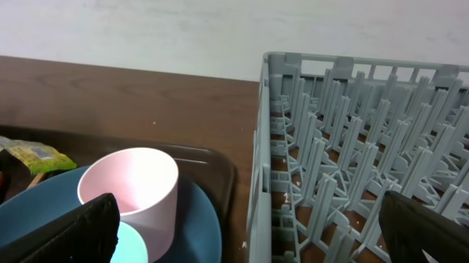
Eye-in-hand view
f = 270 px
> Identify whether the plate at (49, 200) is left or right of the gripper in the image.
left
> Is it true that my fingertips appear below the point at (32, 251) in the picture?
no
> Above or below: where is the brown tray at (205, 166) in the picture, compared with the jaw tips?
above
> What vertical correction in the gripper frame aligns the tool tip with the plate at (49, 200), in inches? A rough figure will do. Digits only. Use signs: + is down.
4
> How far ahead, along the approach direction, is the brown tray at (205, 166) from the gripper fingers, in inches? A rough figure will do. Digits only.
9
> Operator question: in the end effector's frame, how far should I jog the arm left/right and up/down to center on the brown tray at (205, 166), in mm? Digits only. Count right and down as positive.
[-51, 138]
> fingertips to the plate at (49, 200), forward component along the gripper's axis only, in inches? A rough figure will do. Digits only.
5
